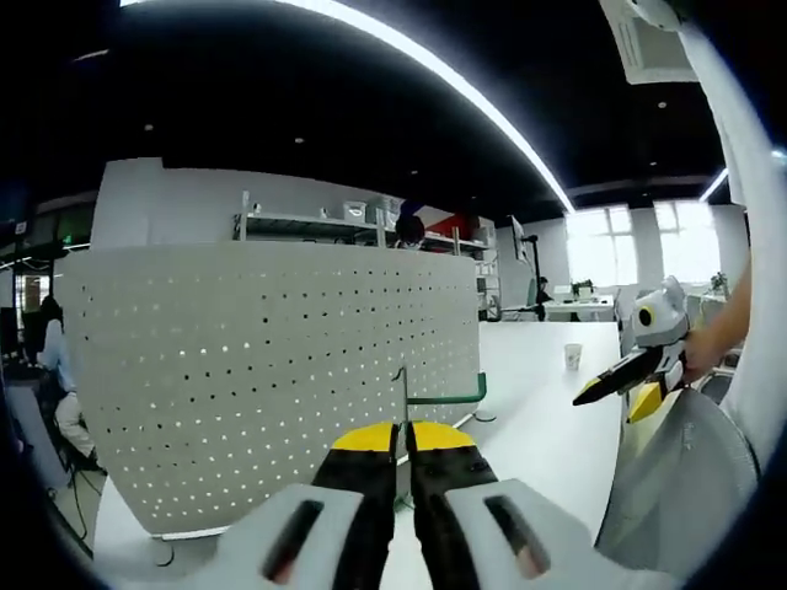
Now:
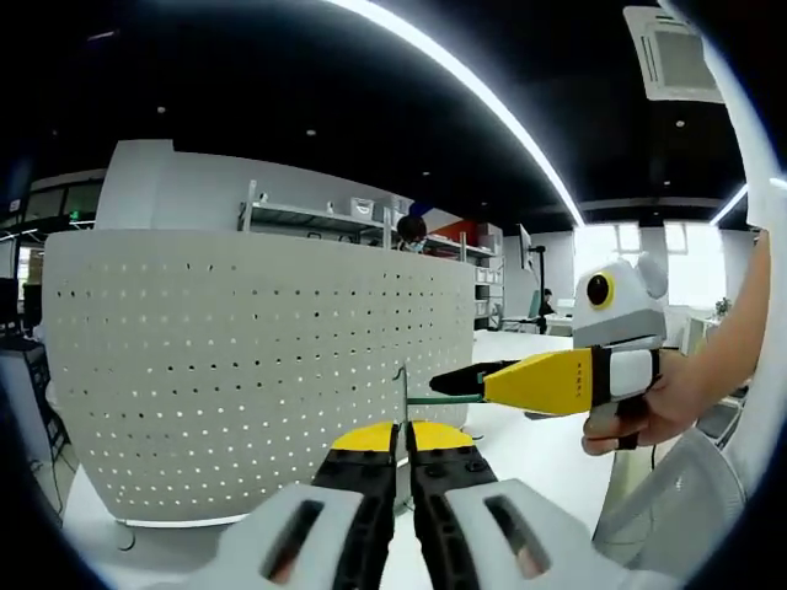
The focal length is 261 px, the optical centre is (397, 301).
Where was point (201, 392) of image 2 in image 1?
[217, 398]
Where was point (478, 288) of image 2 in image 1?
[478, 281]
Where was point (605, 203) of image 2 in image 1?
[594, 187]
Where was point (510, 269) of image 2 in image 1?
[505, 260]
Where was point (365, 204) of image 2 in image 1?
[357, 207]
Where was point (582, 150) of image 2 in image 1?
[568, 137]
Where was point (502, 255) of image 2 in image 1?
[495, 246]
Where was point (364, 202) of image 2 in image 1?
[356, 205]
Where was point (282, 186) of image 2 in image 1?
[273, 195]
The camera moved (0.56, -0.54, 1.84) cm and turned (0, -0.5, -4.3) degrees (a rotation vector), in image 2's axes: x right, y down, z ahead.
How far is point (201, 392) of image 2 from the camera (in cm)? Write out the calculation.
Same point in image 1: (217, 398)
Lens distortion: too large to triangulate
Estimated depth: about 20.5 cm
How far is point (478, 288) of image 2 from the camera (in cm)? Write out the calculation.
Same point in image 1: (478, 281)
Lens distortion: small
With the camera's turn undone = (478, 281) rotated by (0, 0.5, 4.3) degrees = (482, 287)
Shift in x = 482 - 478 = 4 px, too small to triangulate
Estimated depth: about 427.1 cm
